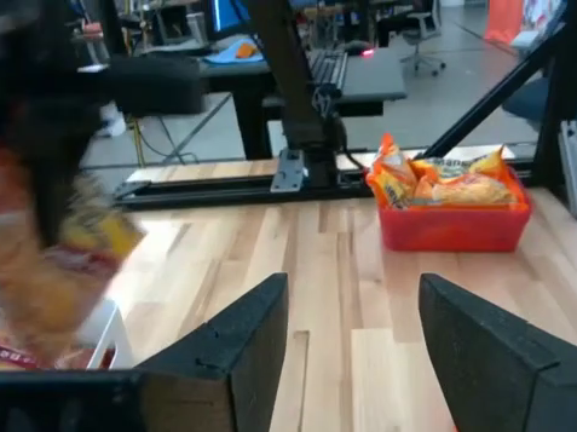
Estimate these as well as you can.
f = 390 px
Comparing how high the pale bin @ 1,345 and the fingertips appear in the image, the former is lower.
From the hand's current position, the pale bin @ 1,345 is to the left.
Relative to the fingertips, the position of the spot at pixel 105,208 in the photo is higher.
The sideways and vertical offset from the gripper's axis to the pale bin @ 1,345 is 0.279 m to the left and 0.155 m down.
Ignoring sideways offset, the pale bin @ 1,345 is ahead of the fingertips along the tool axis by 0.174 m.
